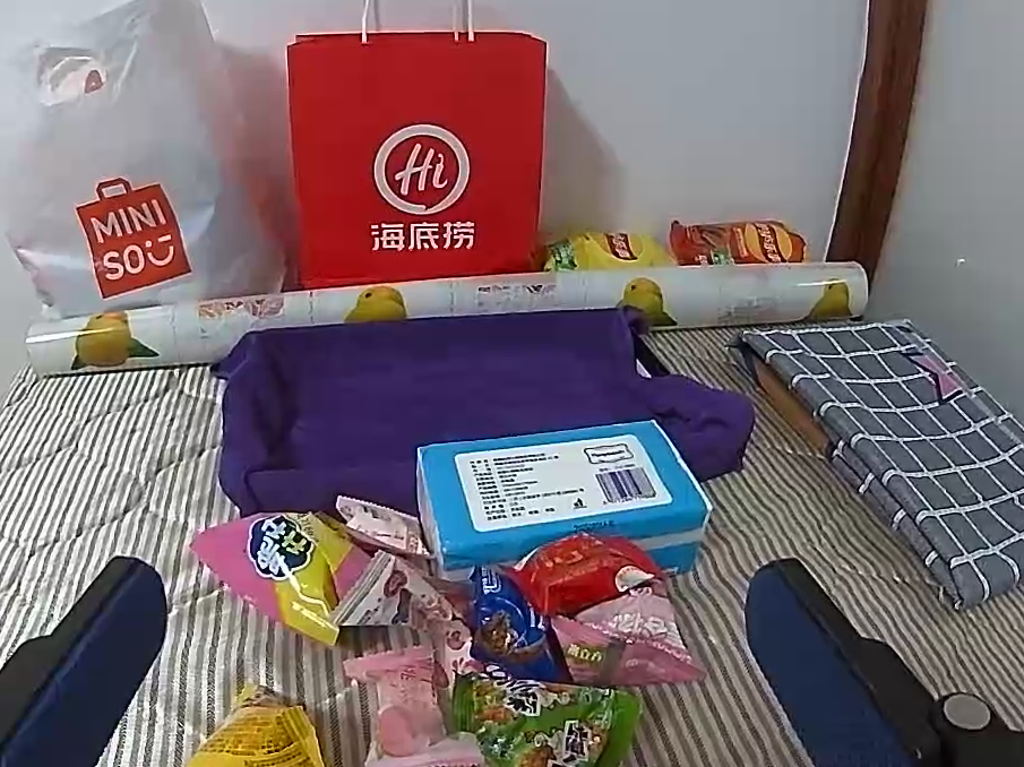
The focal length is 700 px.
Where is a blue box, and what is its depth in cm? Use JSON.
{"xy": [498, 496], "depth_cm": 37.9}
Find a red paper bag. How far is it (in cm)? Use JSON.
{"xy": [415, 132], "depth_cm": 58.5}
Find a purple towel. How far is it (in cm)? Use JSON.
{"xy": [328, 408], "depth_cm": 54.2}
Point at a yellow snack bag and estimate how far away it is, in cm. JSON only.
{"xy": [265, 750], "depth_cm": 24.9}
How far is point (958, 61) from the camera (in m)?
0.597
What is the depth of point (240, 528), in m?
0.356
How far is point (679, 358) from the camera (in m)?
0.637
